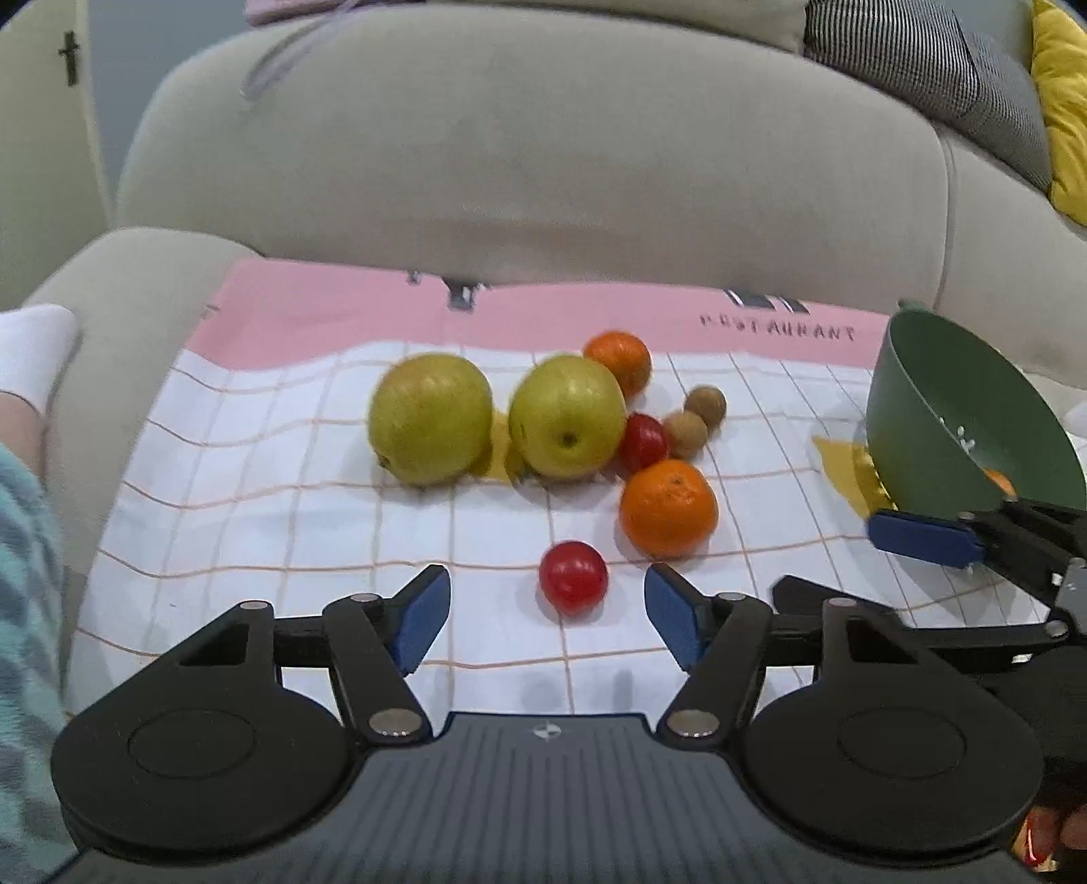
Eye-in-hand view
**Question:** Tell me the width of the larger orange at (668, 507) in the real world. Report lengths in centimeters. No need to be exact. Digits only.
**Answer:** 5

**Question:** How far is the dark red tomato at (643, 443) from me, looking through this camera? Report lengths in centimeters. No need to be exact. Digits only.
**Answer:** 26

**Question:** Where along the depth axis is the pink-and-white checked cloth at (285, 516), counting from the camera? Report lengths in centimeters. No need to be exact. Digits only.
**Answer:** 24

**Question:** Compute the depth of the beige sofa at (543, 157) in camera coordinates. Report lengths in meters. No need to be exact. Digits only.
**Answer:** 0.39

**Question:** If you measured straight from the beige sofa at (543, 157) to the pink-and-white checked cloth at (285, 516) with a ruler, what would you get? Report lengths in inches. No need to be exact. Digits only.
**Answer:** 14

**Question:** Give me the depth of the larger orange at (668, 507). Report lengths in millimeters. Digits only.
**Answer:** 218

